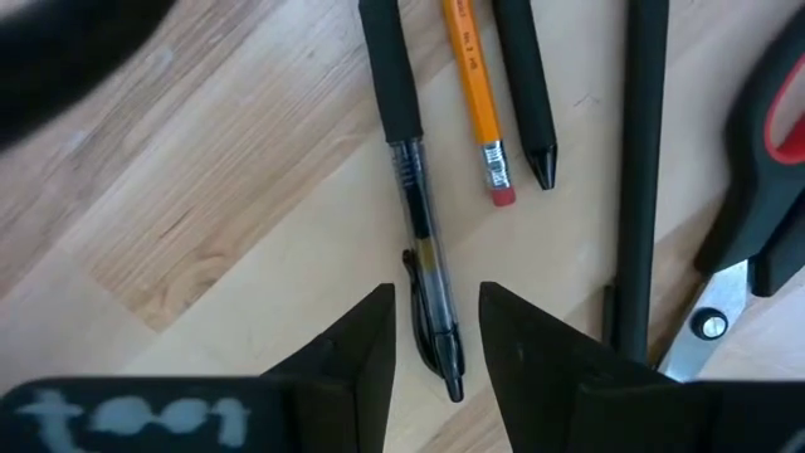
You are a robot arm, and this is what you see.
Query: gripper right or left of the scissors at (750, 258)?
Result: Left.
Query: the move from the scissors at (750, 258) to the pen at (440, 351) in camera left/right, up/down, forward/back? No need to be exact.
Result: Left: 96 millimetres, down: 31 millimetres, forward: 7 millimetres.
